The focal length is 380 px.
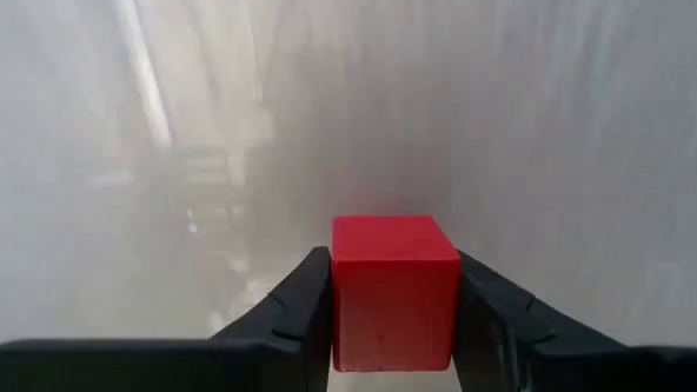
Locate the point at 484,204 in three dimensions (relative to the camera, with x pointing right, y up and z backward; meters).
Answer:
(0.046, -0.003, -0.130)

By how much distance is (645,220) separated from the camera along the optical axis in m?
0.14

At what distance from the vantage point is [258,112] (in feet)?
0.38

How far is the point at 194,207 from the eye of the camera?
11.9 centimetres

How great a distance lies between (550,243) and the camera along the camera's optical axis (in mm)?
136

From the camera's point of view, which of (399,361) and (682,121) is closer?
(399,361)

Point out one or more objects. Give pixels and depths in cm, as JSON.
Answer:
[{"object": "red block", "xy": [391, 290], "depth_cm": 8.4}]

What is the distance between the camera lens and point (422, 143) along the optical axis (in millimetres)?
122

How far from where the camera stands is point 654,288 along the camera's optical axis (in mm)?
147

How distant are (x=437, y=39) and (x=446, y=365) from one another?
0.09 m

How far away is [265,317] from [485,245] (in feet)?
0.30

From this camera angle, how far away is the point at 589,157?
130 mm

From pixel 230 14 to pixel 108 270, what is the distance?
0.09m

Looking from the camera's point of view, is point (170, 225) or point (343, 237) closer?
point (343, 237)

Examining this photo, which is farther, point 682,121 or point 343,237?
point 682,121

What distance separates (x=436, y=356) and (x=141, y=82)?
108mm

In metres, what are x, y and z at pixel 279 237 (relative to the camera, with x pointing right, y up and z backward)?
(-0.023, -0.014, -0.125)

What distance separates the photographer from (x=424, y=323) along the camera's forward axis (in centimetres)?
8.7
